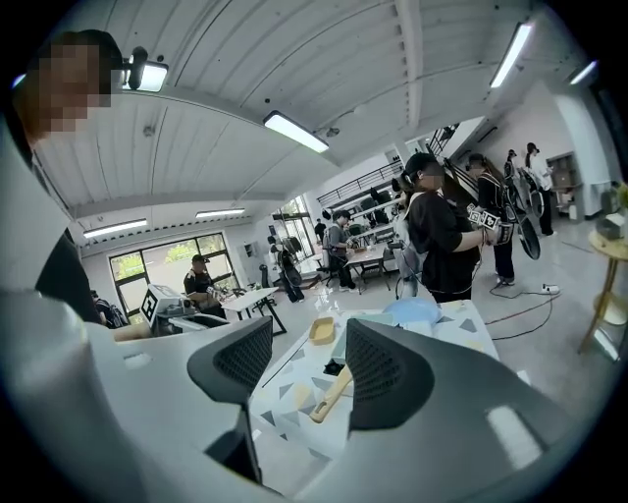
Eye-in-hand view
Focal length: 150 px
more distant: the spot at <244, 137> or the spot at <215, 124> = spot at <244, 137>
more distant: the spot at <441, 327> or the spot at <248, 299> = spot at <248, 299>
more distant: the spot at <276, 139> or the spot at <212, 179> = spot at <212, 179>
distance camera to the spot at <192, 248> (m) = 4.0
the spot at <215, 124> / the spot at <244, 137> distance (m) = 0.5
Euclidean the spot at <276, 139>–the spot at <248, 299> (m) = 2.4
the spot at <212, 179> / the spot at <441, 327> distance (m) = 3.3
